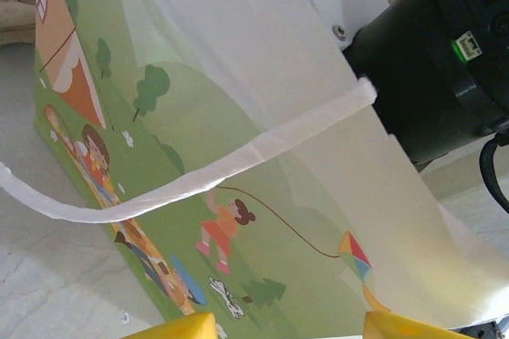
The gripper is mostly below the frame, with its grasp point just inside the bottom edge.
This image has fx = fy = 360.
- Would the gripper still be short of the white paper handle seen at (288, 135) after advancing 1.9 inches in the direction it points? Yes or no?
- no
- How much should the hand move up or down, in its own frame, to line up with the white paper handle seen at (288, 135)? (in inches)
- up: 1.8 inches
